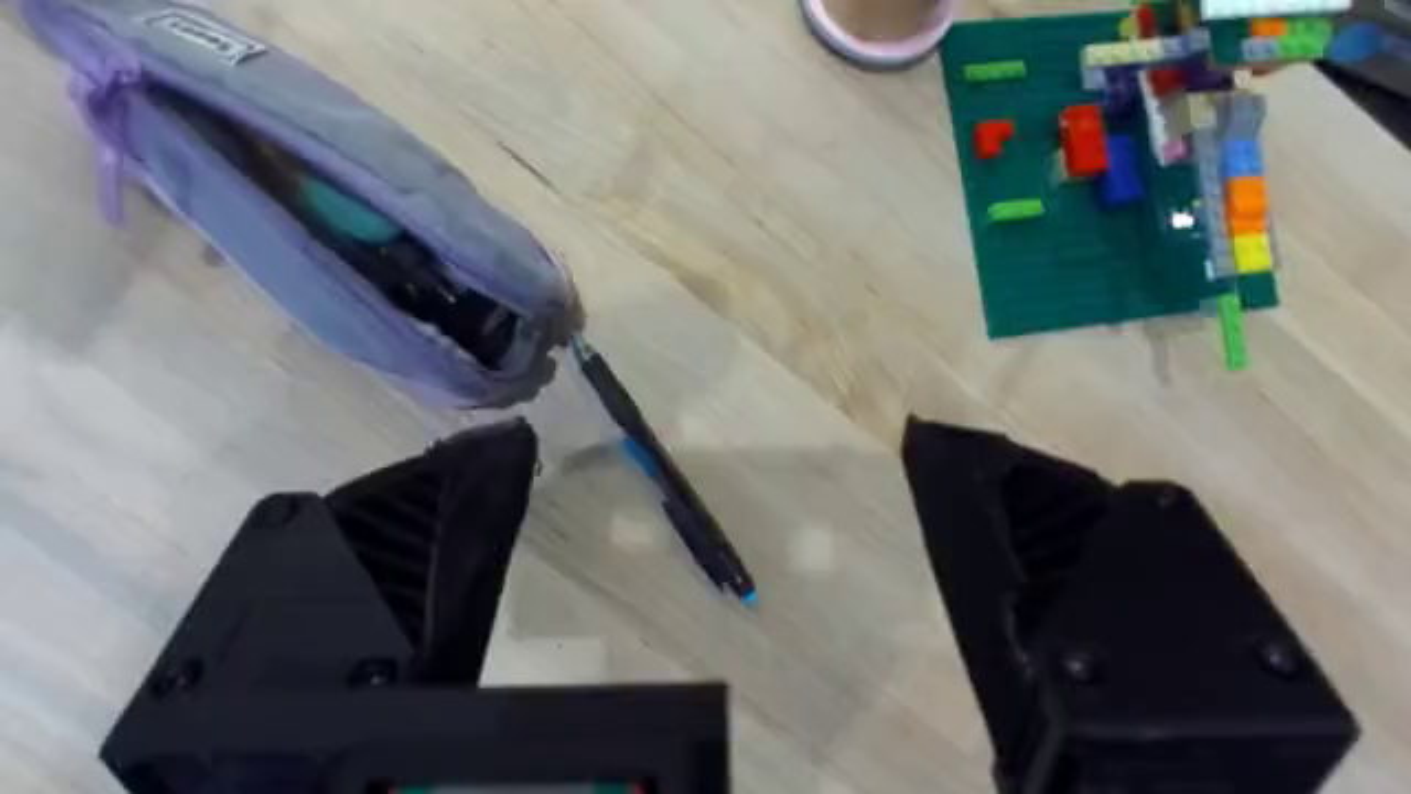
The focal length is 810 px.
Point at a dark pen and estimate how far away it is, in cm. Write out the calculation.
Location: (684, 506)
Edges: (572, 340), (749, 606)
Span in pixels = √((749 − 572)² + (606 − 340)²) = 320 px
Real span ≈ 14.4 cm
Distance = focal length × real span / span in pixels = 810 × 14.4 / 320 = 36.5 cm
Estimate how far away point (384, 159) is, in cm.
27.1
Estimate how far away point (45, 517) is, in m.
0.328
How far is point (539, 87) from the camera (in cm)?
37.3
